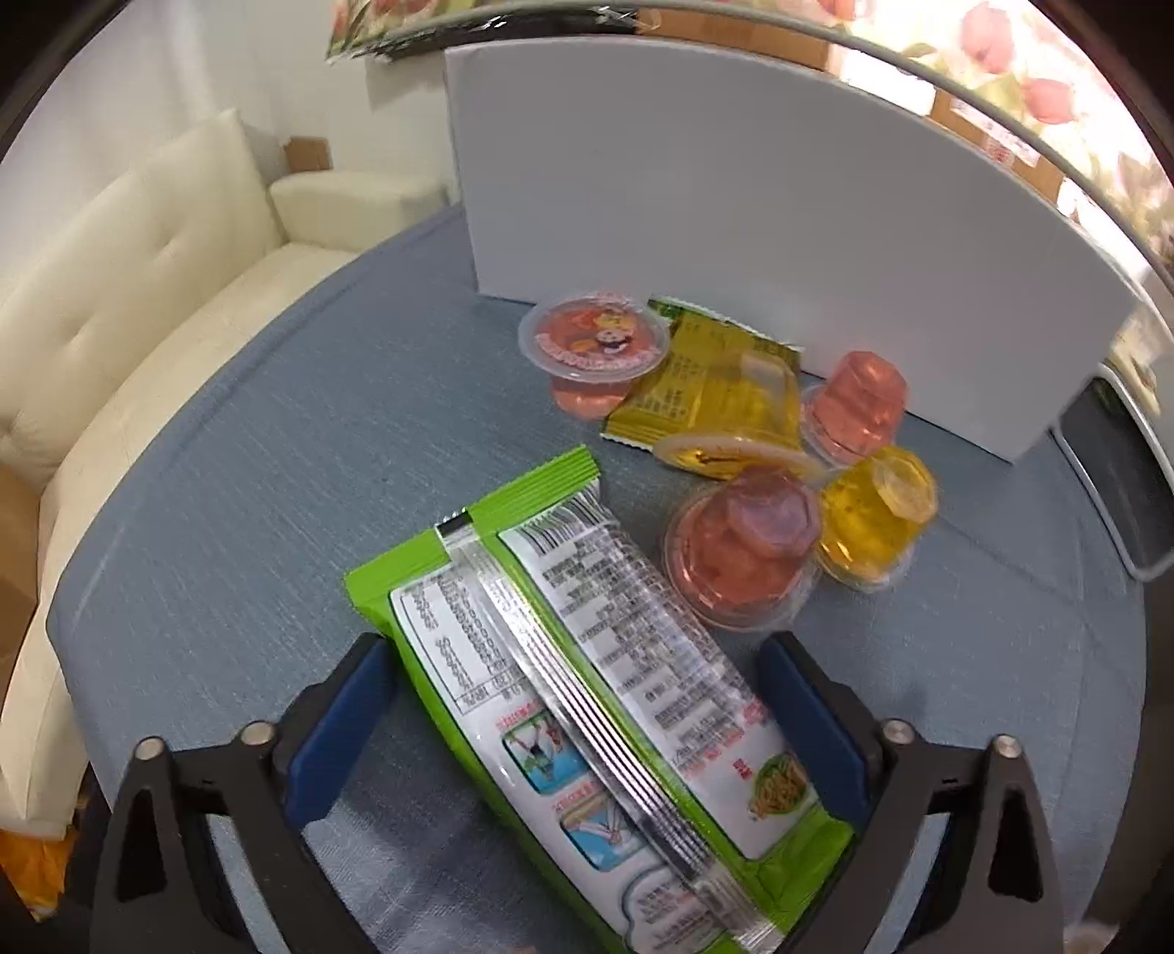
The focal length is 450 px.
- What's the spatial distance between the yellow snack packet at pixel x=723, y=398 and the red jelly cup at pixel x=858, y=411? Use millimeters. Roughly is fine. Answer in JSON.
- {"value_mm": 52}
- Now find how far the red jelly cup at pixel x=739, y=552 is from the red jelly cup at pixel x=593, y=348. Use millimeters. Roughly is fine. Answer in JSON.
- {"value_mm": 72}
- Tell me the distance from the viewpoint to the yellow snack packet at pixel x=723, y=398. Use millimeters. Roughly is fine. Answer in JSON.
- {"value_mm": 125}
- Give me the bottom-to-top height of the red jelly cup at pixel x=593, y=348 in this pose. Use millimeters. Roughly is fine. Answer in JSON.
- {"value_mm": 29}
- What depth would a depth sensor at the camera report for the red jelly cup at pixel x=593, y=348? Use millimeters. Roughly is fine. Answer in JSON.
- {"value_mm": 129}
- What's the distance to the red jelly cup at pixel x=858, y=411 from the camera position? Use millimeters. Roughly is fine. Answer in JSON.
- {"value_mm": 128}
